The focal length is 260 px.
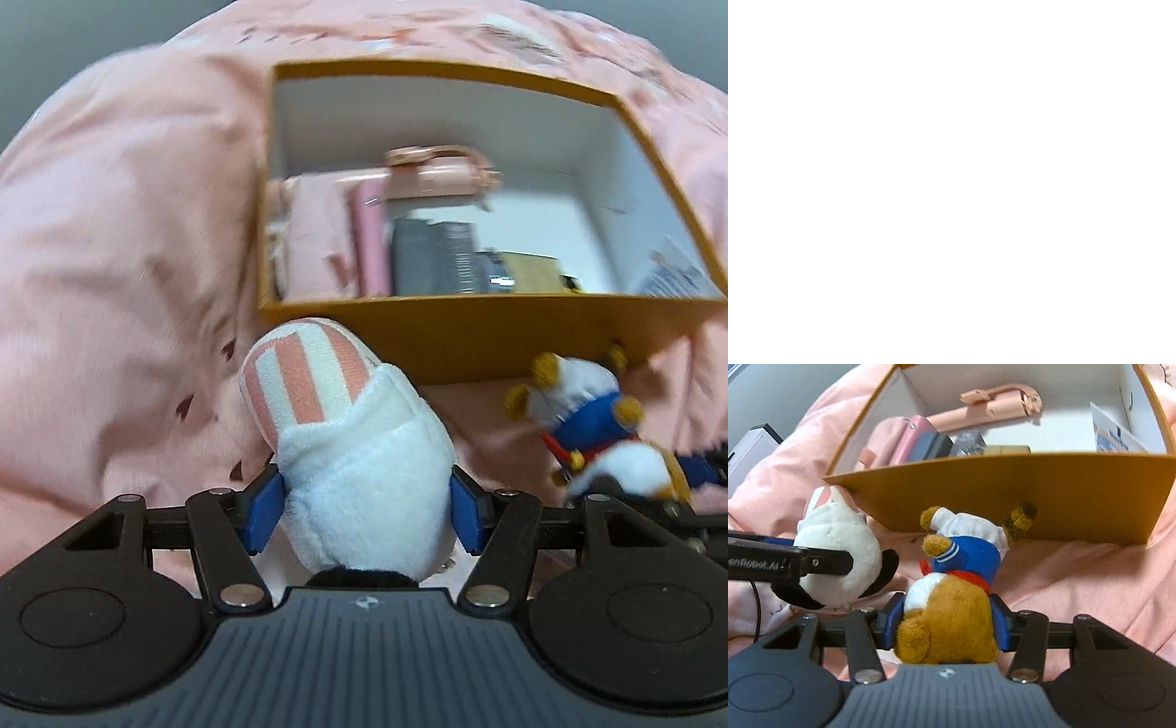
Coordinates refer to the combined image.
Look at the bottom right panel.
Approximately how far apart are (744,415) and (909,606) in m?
1.413

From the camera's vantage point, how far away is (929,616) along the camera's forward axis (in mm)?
108

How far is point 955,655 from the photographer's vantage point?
0.337ft

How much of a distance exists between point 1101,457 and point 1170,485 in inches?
1.99

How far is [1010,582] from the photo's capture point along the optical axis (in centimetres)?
23.4

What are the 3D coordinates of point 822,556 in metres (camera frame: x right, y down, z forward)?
(-0.091, 0.008, 0.171)

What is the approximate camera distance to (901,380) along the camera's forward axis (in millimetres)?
329

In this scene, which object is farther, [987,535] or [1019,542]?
[1019,542]

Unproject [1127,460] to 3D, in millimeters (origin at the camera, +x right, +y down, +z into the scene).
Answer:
(94, -45, 114)

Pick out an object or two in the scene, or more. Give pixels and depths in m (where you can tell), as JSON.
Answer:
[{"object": "white-blue card", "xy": [1115, 436]}, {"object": "box wall", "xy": [987, 500], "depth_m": 0.199}, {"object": "brown teddy bear", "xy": [952, 617], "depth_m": 0.108}, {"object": "pink selfie stick", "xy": [998, 404], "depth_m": 0.298}, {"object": "pink pouch", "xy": [909, 439], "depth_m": 0.266}, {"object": "white cabinet", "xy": [739, 457], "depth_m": 0.586}]

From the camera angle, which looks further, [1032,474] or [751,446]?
[751,446]

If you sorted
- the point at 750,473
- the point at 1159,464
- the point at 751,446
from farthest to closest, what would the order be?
the point at 751,446 → the point at 750,473 → the point at 1159,464

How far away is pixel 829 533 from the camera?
7.42 inches

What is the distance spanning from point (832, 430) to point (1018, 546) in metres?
0.286

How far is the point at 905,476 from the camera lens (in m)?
0.199

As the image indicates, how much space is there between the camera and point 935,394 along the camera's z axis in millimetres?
355

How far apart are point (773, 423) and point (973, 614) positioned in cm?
142.8

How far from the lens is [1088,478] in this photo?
0.140 meters
